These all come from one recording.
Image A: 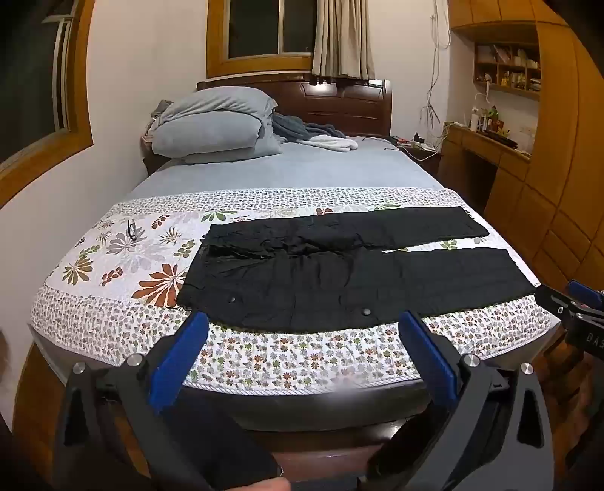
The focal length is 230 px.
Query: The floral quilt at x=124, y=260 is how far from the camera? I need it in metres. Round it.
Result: It's 0.55 m away.
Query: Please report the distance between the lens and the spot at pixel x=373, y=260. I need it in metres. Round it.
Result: I'd estimate 0.55 m.
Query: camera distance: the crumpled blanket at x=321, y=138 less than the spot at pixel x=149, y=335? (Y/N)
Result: N
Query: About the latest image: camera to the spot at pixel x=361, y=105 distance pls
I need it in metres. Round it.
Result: Its depth is about 1.81 m.
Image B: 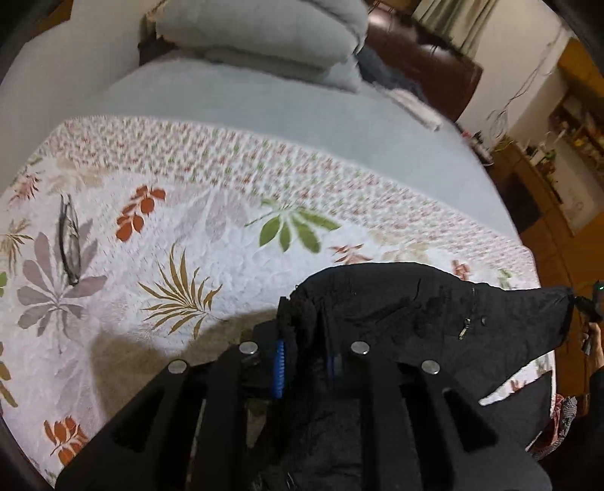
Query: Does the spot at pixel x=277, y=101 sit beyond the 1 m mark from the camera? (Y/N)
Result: N
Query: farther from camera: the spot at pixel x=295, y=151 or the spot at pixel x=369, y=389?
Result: The spot at pixel x=295, y=151 is deeper.
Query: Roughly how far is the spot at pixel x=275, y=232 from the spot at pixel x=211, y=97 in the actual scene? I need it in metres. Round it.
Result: Roughly 0.42 m.
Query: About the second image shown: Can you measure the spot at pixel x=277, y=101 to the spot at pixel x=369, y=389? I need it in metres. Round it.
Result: Somewhere around 0.65 m.
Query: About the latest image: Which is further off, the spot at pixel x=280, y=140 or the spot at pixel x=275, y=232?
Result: The spot at pixel x=280, y=140 is the farther one.
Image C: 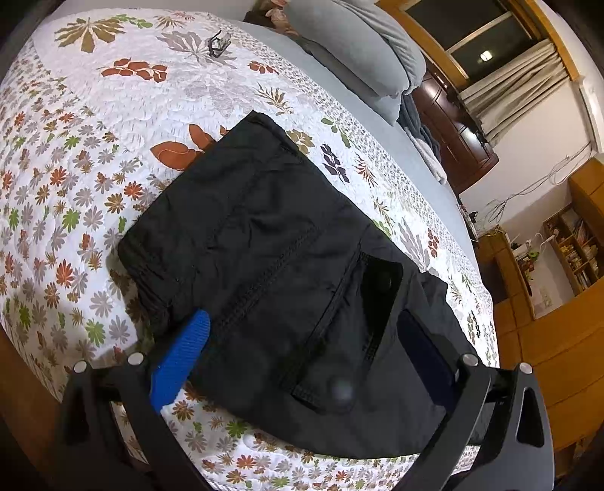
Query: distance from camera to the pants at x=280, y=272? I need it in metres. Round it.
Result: About 0.13 m.
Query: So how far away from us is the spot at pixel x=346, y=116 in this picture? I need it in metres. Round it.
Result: Depth: 0.58 m.
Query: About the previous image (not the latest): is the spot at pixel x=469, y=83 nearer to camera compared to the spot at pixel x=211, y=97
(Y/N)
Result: N
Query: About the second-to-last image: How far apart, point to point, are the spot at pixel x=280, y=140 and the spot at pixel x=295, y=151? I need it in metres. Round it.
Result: roughly 0.04 m
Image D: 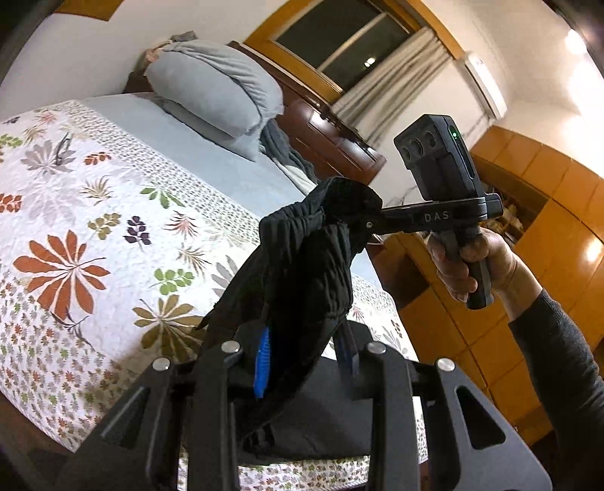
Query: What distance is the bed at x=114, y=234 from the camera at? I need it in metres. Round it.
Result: That's 0.33 m.
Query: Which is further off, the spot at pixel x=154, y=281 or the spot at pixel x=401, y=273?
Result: The more distant is the spot at pixel x=401, y=273.
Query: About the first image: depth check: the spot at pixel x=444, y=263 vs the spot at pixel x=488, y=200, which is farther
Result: I'd go with the spot at pixel x=488, y=200.
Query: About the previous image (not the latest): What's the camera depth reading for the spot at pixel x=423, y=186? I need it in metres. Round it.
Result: It's about 0.81 m away.
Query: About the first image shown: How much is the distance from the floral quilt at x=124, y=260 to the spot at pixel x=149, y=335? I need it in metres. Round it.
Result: Around 0.31 m, point to point.
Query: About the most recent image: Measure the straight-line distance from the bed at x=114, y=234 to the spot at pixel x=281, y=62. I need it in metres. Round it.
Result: Approximately 2.00 m.
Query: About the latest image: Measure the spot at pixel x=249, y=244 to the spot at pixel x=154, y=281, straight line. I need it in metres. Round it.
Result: The distance is about 0.35 m.
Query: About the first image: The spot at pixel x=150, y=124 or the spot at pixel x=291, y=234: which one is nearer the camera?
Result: The spot at pixel x=291, y=234, it seems.
